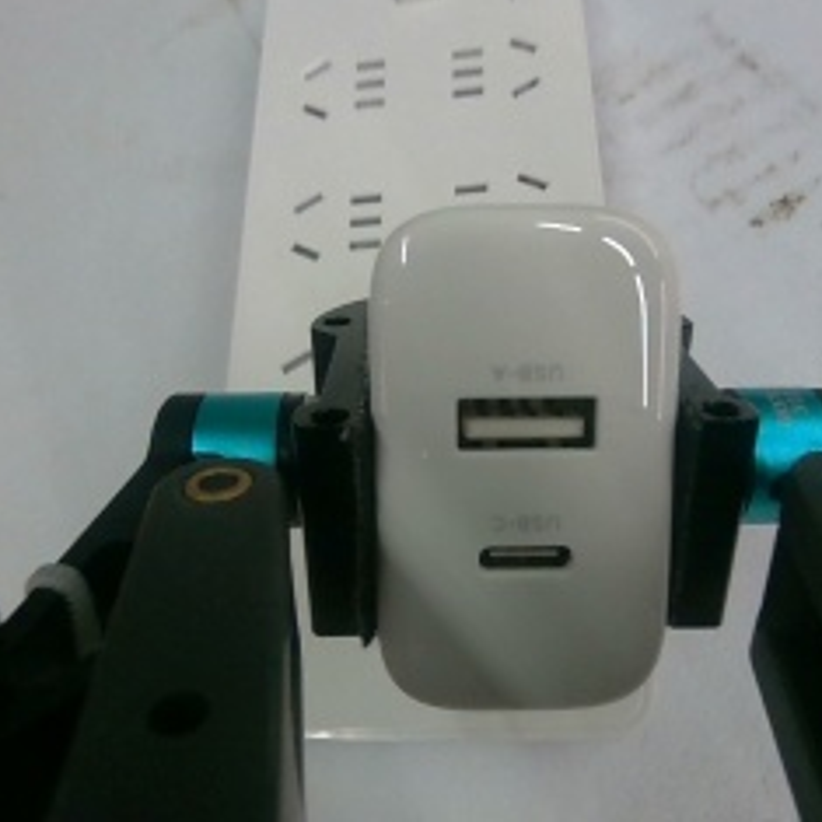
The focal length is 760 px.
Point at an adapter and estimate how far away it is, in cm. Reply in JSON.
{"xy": [522, 309], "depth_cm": 8.6}
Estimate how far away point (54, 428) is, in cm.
20.5
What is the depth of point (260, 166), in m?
0.190
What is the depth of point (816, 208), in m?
0.197
